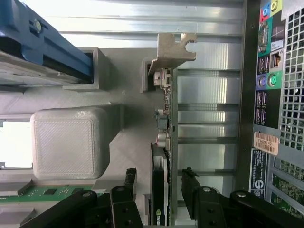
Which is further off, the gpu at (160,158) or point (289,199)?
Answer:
Of the pair the gpu at (160,158) and point (289,199), the one farther out is point (289,199).
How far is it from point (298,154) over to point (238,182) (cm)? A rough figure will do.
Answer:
The Euclidean distance from point (298,154) to point (238,182) measures 8 centimeters.
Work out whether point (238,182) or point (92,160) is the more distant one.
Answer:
In this photo, of point (238,182) and point (92,160), the more distant one is point (238,182).
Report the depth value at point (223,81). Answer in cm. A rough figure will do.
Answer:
The depth of point (223,81) is 22 centimeters.
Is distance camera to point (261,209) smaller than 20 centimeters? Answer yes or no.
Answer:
yes
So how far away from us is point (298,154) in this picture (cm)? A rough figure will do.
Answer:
The depth at point (298,154) is 15 centimeters.
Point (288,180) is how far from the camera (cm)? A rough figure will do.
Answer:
The z-distance from the camera to point (288,180) is 17 centimeters.
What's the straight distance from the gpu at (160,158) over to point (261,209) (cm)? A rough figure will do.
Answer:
The vector from the gpu at (160,158) to point (261,209) has a length of 7 centimeters.
